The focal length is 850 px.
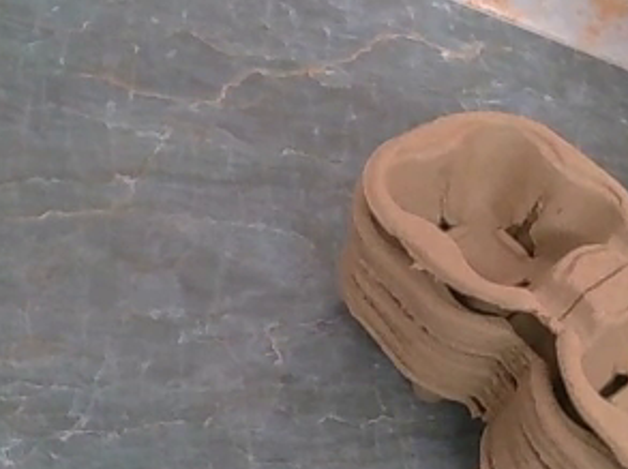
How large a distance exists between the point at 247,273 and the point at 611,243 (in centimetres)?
18.3

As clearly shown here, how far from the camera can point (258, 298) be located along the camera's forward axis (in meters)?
0.431

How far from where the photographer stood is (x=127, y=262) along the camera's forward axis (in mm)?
428

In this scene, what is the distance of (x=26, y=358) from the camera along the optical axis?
389 mm

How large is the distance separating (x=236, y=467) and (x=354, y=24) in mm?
309

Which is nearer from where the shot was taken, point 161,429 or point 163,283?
point 161,429

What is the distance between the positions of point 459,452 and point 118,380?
0.167 m

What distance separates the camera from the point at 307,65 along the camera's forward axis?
1.746 ft

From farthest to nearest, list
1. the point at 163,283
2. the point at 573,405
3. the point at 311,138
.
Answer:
the point at 311,138
the point at 163,283
the point at 573,405

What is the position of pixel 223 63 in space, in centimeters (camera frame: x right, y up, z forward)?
(-5.3, 10.1, 51.9)

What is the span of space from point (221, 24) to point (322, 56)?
0.212ft

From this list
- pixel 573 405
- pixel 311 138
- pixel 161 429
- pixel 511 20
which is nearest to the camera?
pixel 573 405

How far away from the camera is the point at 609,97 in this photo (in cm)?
57.4

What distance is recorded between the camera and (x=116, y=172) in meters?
0.458

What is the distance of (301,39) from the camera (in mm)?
543

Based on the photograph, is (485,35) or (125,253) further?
(485,35)

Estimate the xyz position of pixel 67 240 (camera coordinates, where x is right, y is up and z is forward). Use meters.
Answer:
(-0.123, -0.004, 0.429)

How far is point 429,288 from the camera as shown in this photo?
33.5 cm

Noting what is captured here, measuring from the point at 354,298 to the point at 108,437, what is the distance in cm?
12.7

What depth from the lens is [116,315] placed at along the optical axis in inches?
16.16

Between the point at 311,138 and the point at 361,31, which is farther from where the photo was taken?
the point at 361,31

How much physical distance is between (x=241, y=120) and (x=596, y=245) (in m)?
0.231

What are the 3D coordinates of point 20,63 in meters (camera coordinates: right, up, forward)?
(-0.163, 0.094, 0.487)
